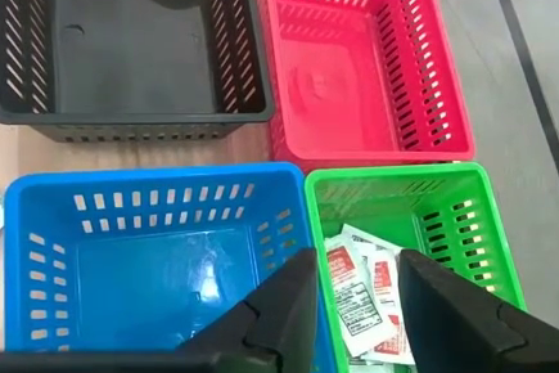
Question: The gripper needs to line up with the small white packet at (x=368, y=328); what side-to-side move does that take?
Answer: Right: 1.6 cm

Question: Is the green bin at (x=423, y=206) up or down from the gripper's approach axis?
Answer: Down

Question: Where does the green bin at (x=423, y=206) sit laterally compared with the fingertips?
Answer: Right: 5.5 cm

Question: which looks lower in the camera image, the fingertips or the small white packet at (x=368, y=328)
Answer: The small white packet at (x=368, y=328)

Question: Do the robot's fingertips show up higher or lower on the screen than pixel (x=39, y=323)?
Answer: Higher

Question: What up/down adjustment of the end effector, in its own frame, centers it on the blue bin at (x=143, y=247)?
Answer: Down: 4.2 cm

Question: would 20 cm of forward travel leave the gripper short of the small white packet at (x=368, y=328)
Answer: Nope

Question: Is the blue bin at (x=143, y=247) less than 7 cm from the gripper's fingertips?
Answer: Nope

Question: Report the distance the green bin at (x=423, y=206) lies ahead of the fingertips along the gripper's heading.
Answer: 14.7 cm

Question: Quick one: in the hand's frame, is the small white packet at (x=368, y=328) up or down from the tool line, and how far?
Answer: Down: 9.0 cm

